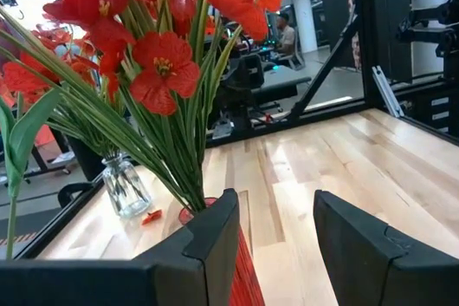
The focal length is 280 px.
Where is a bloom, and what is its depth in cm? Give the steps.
Location: (161, 53)
Edge pixels: (162, 114), (168, 32)
Apparent size = √((168 - 162)² + (114 - 32)²) = 82 px
Real size ≈ 3.7 cm
Depth = focal length · real size / apparent size = 280 · 3.7 / 82 = 12.6 cm
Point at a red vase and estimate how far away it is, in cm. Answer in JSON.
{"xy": [244, 276], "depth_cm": 22.6}
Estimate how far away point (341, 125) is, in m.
0.659
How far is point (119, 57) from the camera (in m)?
0.124
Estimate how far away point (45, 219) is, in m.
2.487
